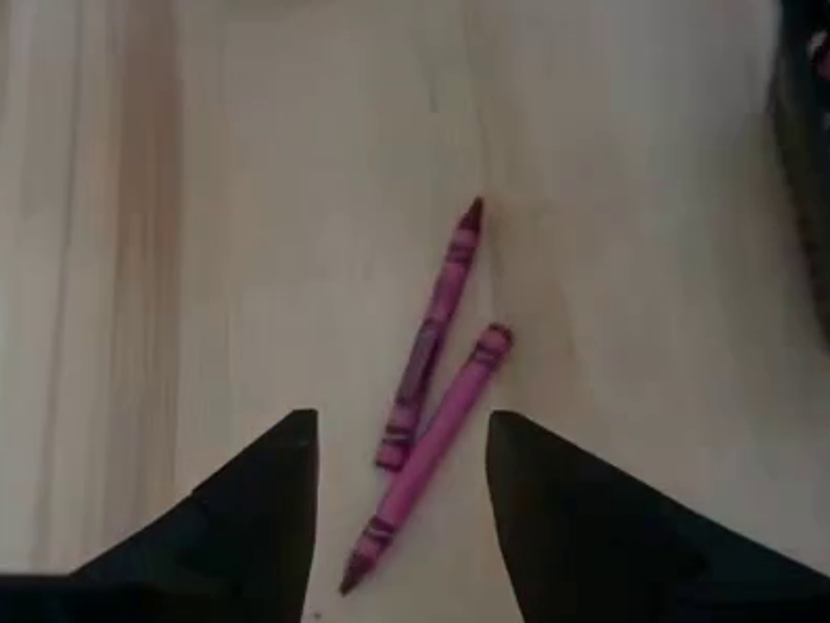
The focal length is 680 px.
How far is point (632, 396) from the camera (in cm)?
19.6
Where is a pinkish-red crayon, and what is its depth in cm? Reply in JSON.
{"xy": [410, 481], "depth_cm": 19.8}
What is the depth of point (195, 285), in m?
0.24
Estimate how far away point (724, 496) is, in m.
0.18
